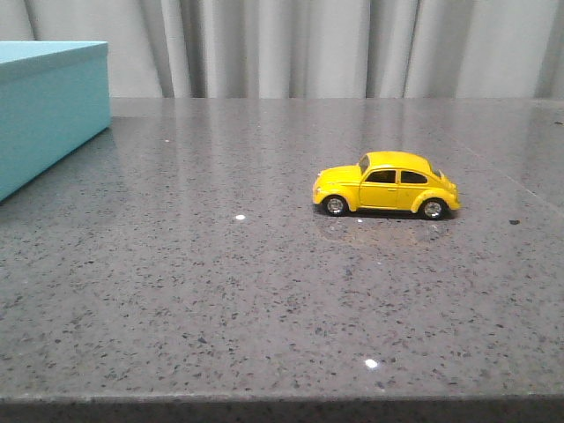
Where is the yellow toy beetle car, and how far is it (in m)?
(406, 181), 0.303 m
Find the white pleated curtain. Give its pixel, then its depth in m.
(159, 48), 0.791 m
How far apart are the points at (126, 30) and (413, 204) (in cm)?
60.0
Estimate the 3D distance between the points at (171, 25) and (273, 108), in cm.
21.4
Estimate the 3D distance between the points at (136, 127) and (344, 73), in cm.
37.4
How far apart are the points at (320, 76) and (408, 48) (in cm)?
15.3
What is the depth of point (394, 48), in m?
0.723
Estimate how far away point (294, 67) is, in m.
0.809
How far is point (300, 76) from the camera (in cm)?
81.6
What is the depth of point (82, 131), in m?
0.466
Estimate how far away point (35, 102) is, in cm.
37.4
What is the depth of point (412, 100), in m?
0.754
